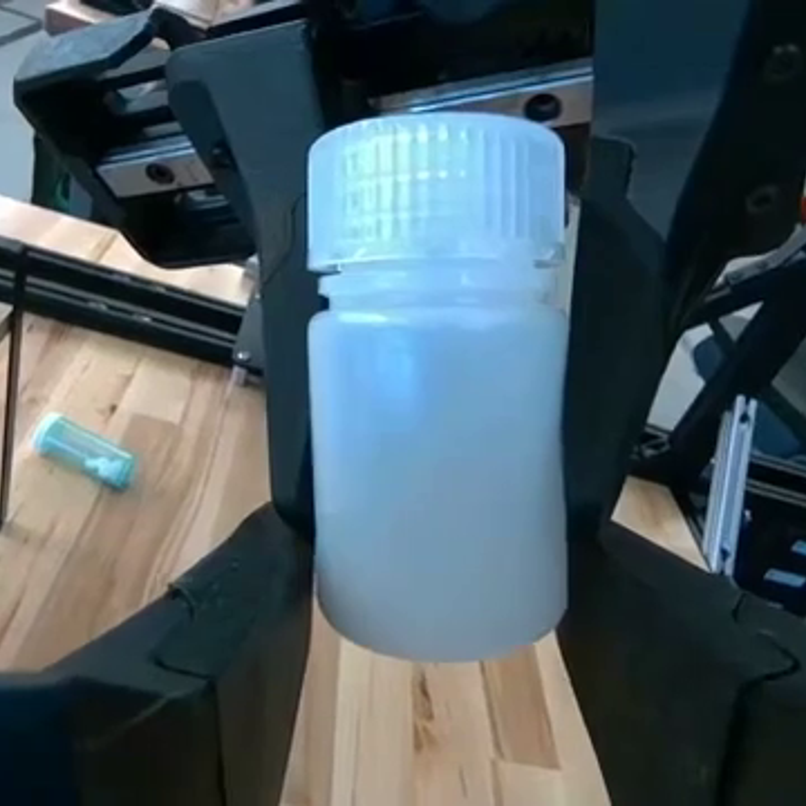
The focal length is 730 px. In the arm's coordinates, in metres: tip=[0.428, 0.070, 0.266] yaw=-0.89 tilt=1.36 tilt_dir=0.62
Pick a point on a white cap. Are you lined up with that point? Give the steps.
White cap: pixel (433, 186)
Spot straight below the gripper: (443, 535)
Gap right in the picture ≈ -0.019 m
Gap up in the picture ≈ 0.000 m
Picture right, in the arm's axes = (cos(yaw), sin(yaw)) = (cos(-0.89), sin(-0.89)) = (0.629, -0.777)
Picture up, in the arm's axes = (-sin(yaw), cos(yaw)) = (0.777, 0.629)
Move = gap right * picture right + gap up * picture up = -0.019 * (0.629, -0.777) + 0.000 * (0.777, 0.629) = (-0.012, 0.015) m
New position = tip + move = (0.428, 0.070) + (-0.012, 0.015) = (0.416, 0.085) m
Distance to move = sqrt((-0.012)^2 + 0.015^2) = 0.019 m
Lined up (within 0.02 m)? 0.019 < 0.02, so yes
